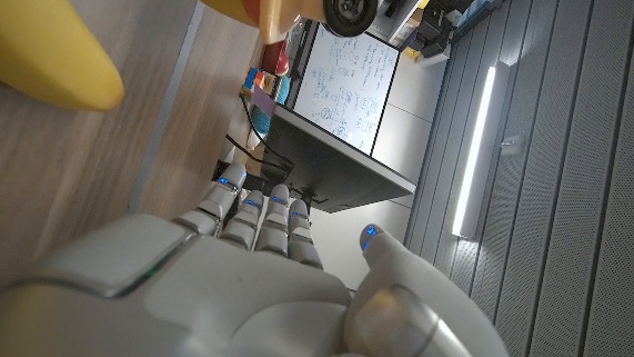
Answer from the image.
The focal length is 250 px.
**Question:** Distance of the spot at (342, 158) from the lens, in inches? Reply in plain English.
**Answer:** From the viewpoint of this photo, the spot at (342, 158) is 22.2 in away.

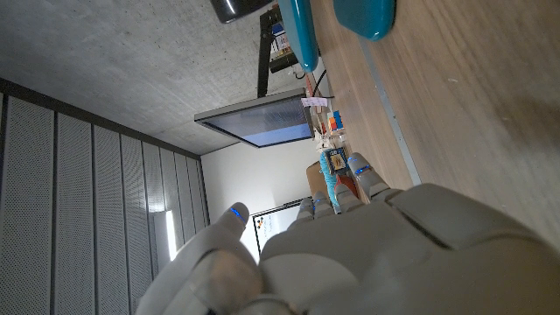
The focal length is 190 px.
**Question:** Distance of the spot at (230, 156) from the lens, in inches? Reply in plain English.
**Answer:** From the viewpoint of this photo, the spot at (230, 156) is 98.5 in away.

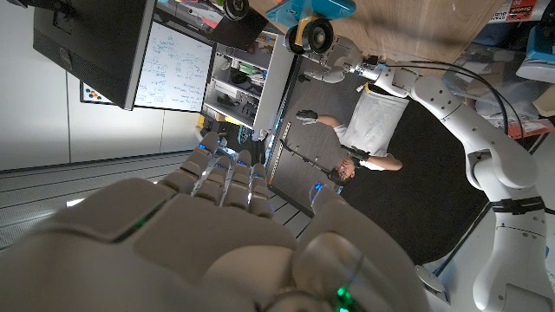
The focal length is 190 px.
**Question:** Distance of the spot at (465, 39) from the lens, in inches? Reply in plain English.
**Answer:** From the viewpoint of this photo, the spot at (465, 39) is 18.3 in away.

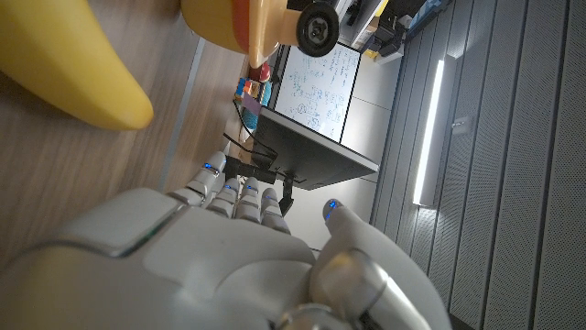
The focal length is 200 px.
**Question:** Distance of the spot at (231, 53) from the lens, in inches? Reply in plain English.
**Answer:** From the viewpoint of this photo, the spot at (231, 53) is 16.1 in away.

